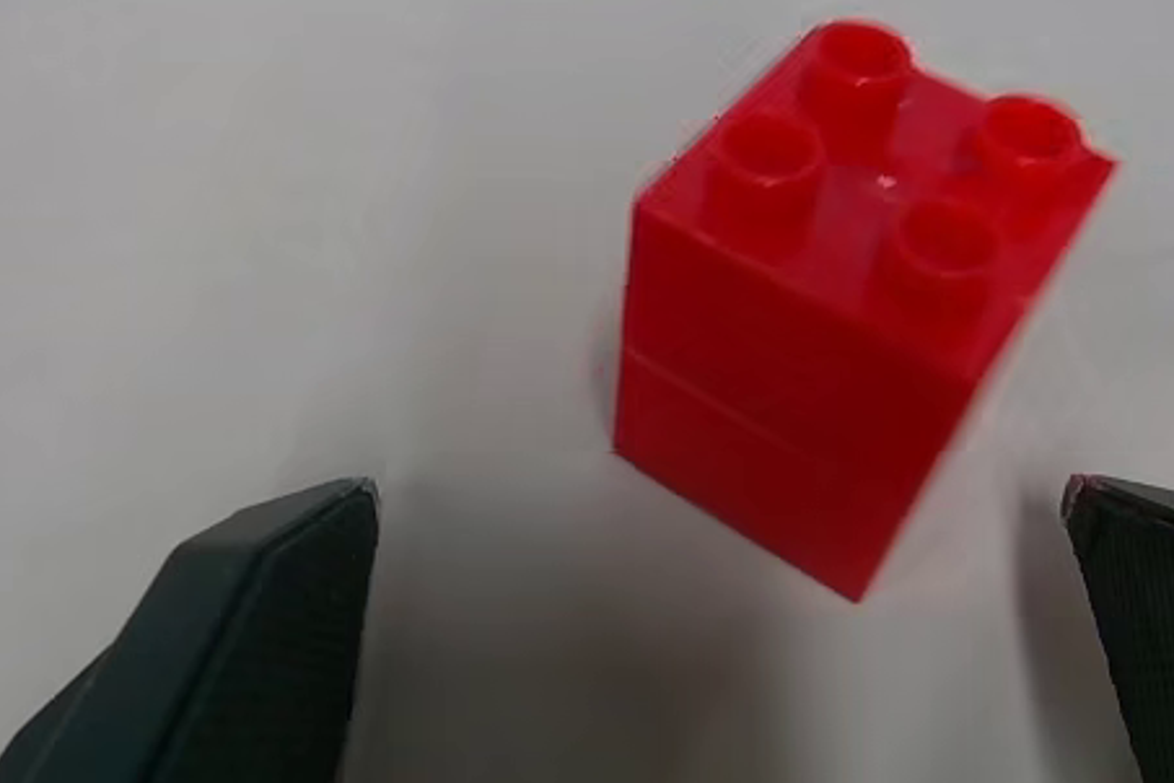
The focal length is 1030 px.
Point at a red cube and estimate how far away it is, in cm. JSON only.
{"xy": [838, 255], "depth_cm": 7.9}
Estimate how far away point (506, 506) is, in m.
0.10
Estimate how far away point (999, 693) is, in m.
0.10
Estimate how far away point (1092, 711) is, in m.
0.10
